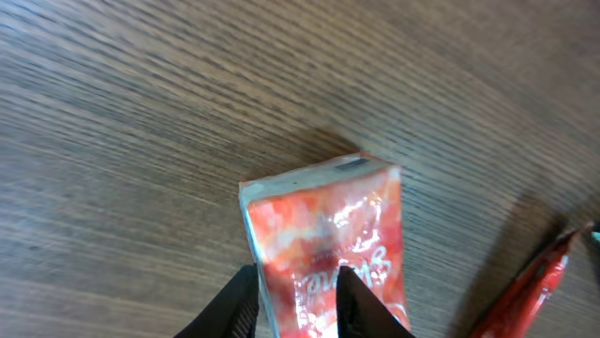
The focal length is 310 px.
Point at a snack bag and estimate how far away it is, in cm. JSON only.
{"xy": [322, 210], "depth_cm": 9.2}
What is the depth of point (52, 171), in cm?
9.8
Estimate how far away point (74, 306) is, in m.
0.112
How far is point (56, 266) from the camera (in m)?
0.107
